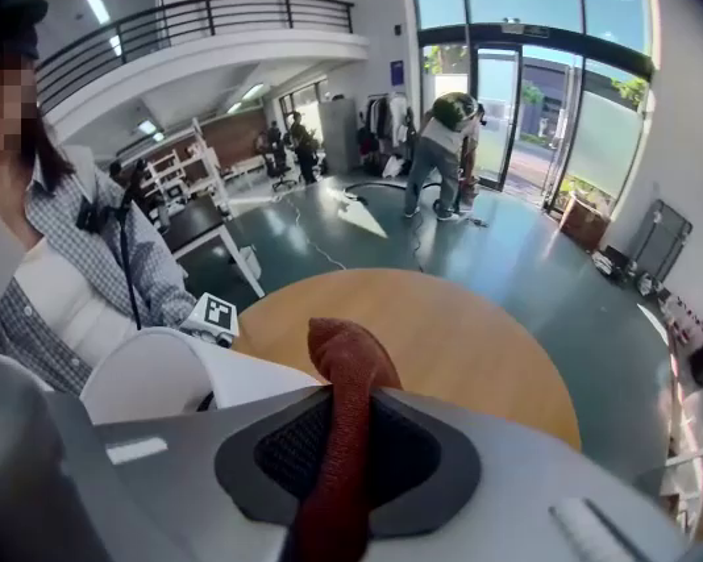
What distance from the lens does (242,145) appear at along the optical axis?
10.704 ft

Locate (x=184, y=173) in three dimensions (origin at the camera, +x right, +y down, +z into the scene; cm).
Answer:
(-294.2, -193.9, 267.6)

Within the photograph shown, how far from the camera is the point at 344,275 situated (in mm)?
659

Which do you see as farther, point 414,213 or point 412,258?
point 414,213

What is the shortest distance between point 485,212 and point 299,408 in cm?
303.5

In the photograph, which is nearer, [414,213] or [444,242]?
[444,242]

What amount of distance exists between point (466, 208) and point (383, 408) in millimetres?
2996

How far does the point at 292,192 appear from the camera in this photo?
351.9 centimetres

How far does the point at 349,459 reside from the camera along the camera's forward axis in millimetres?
78

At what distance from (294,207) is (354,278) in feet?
9.084

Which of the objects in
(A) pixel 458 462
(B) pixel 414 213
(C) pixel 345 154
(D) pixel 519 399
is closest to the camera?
(A) pixel 458 462

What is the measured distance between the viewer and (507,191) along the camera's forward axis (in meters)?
2.632

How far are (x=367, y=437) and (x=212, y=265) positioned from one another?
8.640 feet

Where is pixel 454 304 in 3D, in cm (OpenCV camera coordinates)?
(29.3, 6.6, 52.0)

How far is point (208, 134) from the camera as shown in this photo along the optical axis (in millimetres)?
2727

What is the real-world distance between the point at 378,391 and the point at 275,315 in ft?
1.756

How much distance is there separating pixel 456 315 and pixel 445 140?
1963mm

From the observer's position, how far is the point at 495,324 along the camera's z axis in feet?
1.494

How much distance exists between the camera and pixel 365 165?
157.07 inches

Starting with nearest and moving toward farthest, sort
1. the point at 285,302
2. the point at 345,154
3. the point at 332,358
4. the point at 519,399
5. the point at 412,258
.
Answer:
1. the point at 332,358
2. the point at 519,399
3. the point at 285,302
4. the point at 412,258
5. the point at 345,154

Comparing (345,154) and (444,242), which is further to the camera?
(345,154)

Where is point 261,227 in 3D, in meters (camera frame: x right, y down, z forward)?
(-1.285, -0.777, 2.658)

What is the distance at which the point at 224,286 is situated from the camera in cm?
181.3
